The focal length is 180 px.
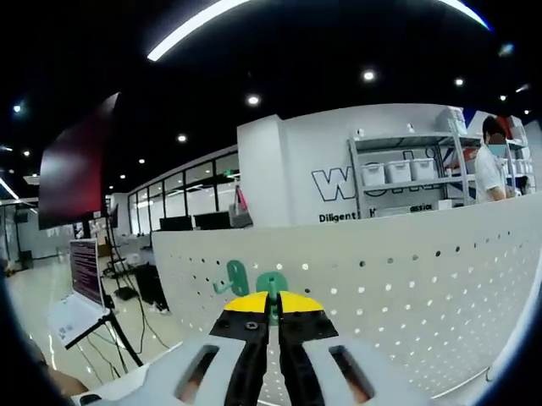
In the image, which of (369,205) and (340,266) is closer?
(340,266)

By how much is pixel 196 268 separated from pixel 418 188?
2.74 m

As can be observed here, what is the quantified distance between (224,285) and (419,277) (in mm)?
206

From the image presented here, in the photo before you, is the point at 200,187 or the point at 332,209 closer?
the point at 332,209

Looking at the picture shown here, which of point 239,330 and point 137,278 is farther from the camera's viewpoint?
point 137,278

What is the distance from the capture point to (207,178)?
12.394 ft

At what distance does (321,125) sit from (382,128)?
938 millimetres

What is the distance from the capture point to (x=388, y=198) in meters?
2.09

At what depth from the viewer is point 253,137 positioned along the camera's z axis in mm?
2600

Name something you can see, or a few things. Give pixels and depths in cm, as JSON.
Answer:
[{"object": "plate", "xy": [381, 279], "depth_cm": 12.9}]

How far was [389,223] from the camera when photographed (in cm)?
12.6

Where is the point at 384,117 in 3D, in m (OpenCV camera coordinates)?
(1.635, -1.361, 2.038)

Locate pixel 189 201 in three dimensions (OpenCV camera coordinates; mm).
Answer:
(-2083, -188, 4060)

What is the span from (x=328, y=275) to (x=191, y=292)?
0.649ft

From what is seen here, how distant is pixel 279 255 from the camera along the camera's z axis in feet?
0.54

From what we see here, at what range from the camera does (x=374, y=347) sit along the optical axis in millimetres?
128

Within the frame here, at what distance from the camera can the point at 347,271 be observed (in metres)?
0.14

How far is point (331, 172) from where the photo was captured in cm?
241.4
